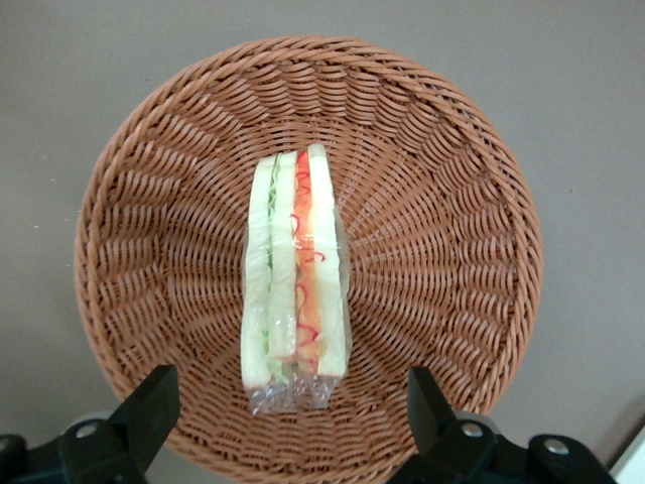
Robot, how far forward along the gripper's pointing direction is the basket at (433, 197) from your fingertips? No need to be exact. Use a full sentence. Projected onto the approach axis, the distance from the fingertips to the basket comes to 13 centimetres.
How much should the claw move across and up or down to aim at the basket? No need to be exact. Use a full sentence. Aiming the tool tip at the basket without moving forward requires 9 centimetres right and 7 centimetres up.
